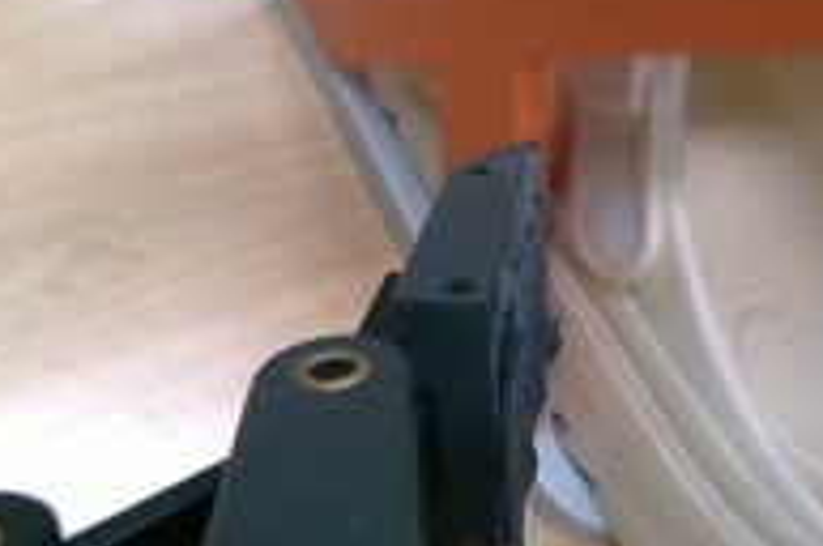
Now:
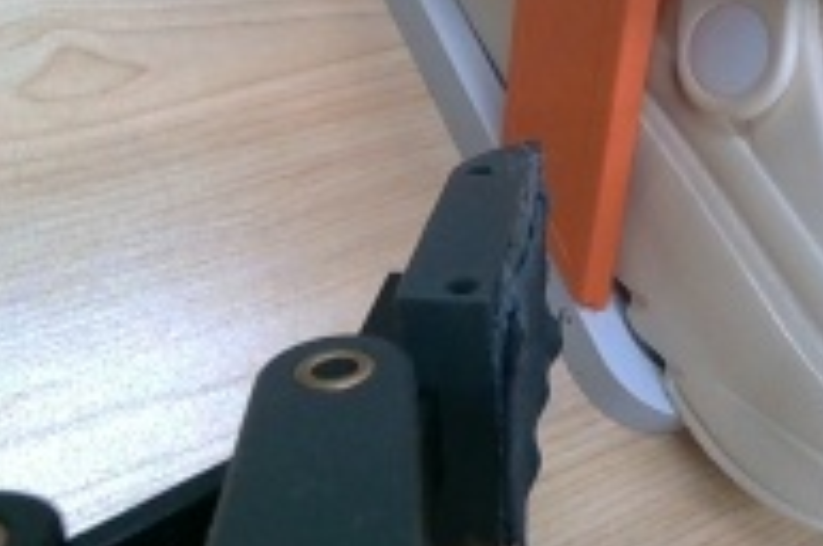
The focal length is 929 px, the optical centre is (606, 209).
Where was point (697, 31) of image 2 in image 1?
[584, 208]
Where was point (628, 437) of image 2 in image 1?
[567, 545]
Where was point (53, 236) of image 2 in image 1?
[71, 408]
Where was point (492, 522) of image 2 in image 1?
on the gripper
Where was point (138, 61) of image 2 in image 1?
[142, 249]
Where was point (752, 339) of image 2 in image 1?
[649, 468]
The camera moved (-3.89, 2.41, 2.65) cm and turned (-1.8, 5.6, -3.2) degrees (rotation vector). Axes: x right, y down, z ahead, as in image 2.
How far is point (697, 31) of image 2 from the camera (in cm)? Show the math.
In image 1: (584, 208)
Lens distortion: small
With the camera's turn undone = (584, 208) rotated by (1.8, -5.6, 3.2) degrees = (494, 175)
Disparity in x = 494 - 697 = -203 px
Pixels from centre = 494 - 606 = -112 px
Depth = (focal length × move right - pixels from centre × move ahead) / disparity = (929 × (-3.89) - (-112) × 2.65) / (-203) = (-3613.81 - (-296.8)) / (-203) = -3317.01 / (-203) = 16.3 cm
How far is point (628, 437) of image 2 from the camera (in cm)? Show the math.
In image 1: (567, 545)
Lens distortion: small
With the camera's turn undone = (567, 545) rotated by (1.8, -5.6, 3.2) degrees = (458, 510)
Disparity in x = 458 - 628 = -170 px
Pixels from centre = 458 - 606 = -148 px
Depth = (focal length × move right - pixels from centre × move ahead) / disparity = (929 × (-3.89) - (-148) × 2.65) / (-170) = (-3613.81 - (-392.2)) / (-170) = -3221.61 / (-170) = 19.0 cm
